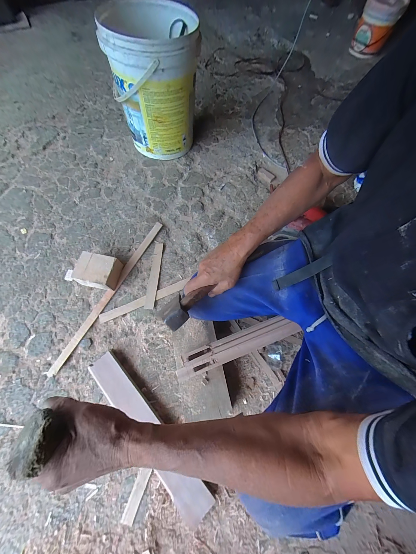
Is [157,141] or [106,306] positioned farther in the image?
[157,141]

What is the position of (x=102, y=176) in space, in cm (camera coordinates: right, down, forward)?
(-42.9, -40.7, 83.4)

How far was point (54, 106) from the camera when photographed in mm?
958

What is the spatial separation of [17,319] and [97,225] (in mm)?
378

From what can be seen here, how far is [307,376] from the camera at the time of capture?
37.2 cm

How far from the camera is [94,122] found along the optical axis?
3.024 feet

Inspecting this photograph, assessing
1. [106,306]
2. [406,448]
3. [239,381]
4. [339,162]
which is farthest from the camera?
[106,306]

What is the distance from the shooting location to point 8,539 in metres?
0.46

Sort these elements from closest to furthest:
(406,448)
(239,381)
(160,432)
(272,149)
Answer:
(406,448)
(160,432)
(239,381)
(272,149)

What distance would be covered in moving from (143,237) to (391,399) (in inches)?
28.93

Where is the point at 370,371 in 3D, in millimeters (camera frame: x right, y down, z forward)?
(263, 153, 336)

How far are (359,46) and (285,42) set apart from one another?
429 mm

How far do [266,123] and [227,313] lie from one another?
97.1 centimetres

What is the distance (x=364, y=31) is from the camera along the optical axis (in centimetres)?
113.0

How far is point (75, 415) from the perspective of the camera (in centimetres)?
24.5

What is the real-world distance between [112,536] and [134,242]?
2.425ft

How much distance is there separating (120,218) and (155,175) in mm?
239

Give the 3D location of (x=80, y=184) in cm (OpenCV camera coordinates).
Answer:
(-50.1, -36.2, 80.8)

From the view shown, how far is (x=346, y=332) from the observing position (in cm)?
36.5

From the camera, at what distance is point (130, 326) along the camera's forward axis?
63.3 cm

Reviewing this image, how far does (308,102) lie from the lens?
104.0 centimetres

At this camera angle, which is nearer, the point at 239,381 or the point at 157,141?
the point at 239,381

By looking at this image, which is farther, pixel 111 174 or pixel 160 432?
pixel 111 174
